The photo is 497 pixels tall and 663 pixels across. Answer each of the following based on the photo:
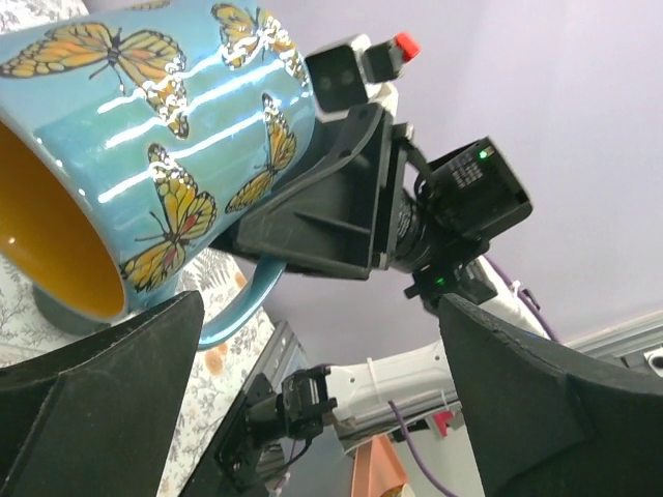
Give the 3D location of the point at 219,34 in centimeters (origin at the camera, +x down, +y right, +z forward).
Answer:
(-7.2, -3.4, 13.3)

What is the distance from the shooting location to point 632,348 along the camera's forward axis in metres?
0.772

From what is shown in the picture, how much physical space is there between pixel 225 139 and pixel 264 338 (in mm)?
692

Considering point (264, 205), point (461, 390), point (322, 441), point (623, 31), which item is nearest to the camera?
point (461, 390)

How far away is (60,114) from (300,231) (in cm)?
11.7

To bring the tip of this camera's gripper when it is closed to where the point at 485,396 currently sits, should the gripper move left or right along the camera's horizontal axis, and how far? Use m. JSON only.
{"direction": "right", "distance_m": 0.044}

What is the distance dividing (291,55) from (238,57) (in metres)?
0.026

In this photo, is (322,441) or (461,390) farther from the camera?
(322,441)

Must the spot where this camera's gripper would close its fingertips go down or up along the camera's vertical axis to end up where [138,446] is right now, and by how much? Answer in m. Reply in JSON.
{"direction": "down", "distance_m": 0.030}

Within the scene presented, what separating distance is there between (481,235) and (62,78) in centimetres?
28.6

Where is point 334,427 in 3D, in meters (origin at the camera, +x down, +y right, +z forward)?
(0.383, 0.023, 0.888)

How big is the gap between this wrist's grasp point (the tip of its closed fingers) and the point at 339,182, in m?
0.091

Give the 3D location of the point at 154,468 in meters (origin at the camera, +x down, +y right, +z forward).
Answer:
(0.059, -0.046, 0.109)

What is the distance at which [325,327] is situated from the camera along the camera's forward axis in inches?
35.22

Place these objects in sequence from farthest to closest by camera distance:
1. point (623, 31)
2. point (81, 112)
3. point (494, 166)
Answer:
point (623, 31)
point (494, 166)
point (81, 112)

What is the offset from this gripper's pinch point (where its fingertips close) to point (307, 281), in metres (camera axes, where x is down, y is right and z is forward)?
(0.043, -0.033, 0.712)

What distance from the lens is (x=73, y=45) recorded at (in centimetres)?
10.5

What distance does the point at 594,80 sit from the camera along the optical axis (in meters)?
0.663

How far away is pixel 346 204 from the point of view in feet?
0.743

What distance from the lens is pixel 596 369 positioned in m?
0.078

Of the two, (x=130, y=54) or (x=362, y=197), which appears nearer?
(x=130, y=54)

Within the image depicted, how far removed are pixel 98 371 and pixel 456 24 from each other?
76.2 centimetres

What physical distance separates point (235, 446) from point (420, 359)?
0.928 feet

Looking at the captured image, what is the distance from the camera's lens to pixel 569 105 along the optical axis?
0.681 m

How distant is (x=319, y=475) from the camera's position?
2.435 feet

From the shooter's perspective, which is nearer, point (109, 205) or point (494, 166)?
point (109, 205)

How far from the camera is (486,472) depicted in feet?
0.347
